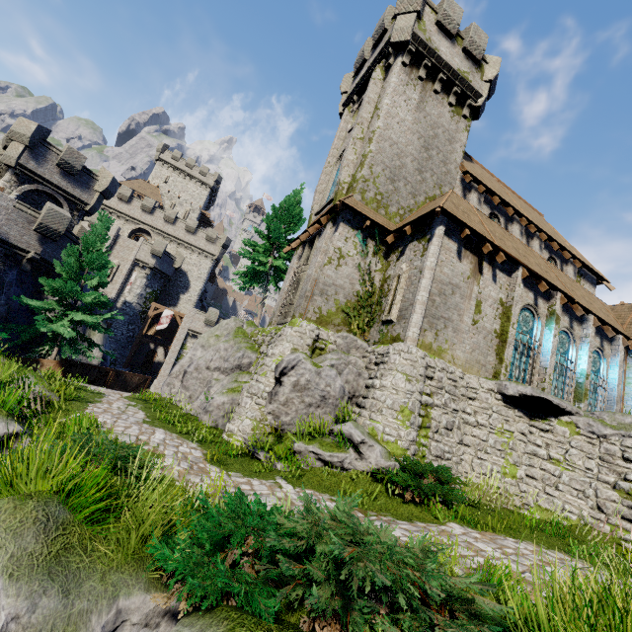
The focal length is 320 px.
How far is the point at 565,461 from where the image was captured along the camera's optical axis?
10875 millimetres

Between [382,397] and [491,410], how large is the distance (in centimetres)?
488

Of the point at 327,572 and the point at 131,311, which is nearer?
the point at 327,572

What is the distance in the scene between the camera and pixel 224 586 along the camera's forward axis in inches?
128

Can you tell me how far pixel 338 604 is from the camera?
3377mm

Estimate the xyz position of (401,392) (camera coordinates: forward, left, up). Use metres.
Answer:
(10.27, -2.78, -2.49)

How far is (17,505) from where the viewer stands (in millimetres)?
3160

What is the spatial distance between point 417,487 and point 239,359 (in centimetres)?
995

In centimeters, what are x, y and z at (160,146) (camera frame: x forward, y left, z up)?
(5631, 2772, 3018)

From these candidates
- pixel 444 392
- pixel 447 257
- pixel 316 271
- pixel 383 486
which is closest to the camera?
pixel 383 486

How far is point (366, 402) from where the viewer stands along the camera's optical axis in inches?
419

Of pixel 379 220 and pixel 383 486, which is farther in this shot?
pixel 379 220

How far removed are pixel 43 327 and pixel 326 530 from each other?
18890mm

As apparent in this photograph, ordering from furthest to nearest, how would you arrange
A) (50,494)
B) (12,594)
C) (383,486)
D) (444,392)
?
(444,392)
(383,486)
(50,494)
(12,594)

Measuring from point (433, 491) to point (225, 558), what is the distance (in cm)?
506

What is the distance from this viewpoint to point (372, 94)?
17.7m

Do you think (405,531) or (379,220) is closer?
(405,531)

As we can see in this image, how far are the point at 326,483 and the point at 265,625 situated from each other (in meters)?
5.22

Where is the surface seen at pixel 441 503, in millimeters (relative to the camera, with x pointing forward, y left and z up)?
(7770, -3096, -4601)

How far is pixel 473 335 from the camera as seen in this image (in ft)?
43.9

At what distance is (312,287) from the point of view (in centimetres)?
1441

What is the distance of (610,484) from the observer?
10.0 meters

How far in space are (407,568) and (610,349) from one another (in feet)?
70.3
